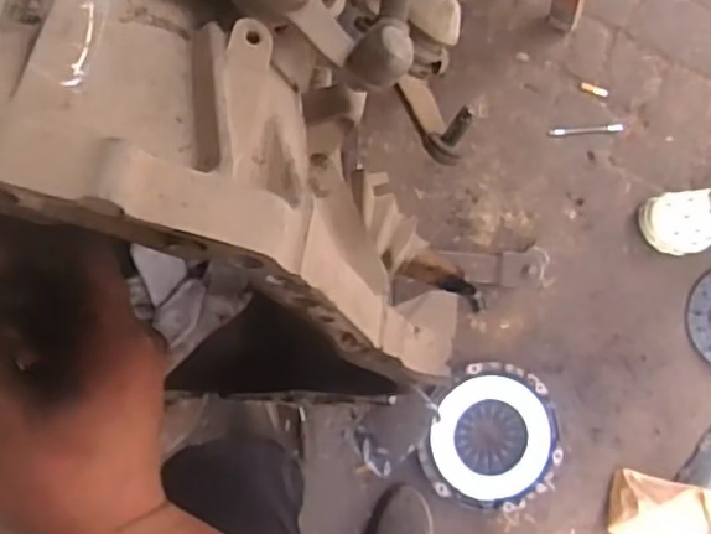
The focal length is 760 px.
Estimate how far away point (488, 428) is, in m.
1.319
